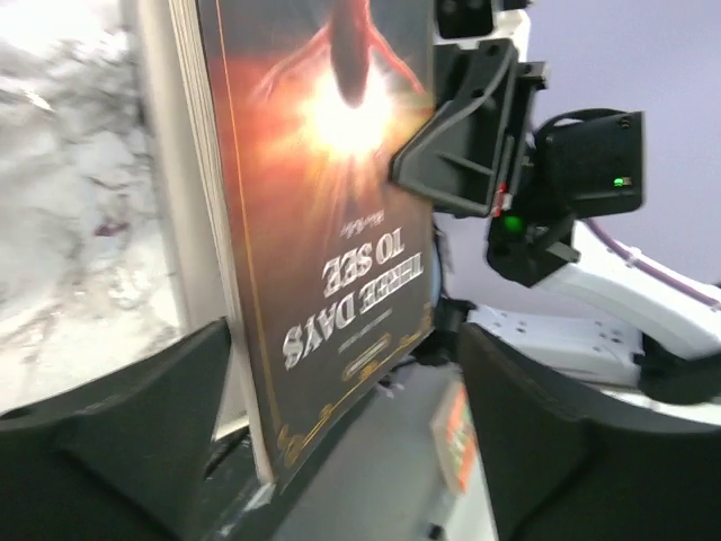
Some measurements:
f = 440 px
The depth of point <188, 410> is 4 inches.
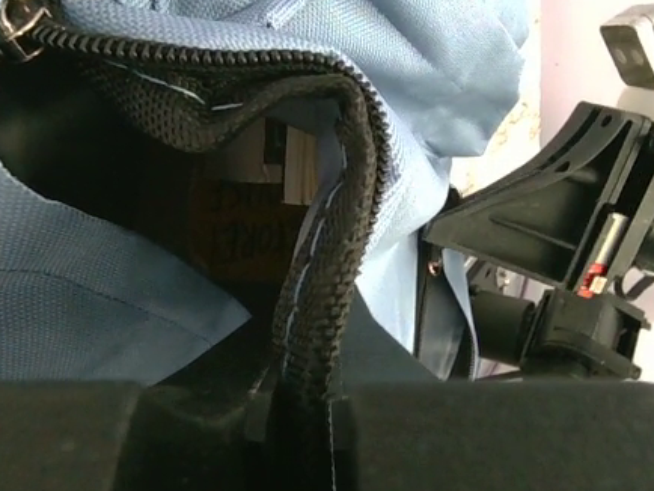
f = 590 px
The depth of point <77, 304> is 5 inches.
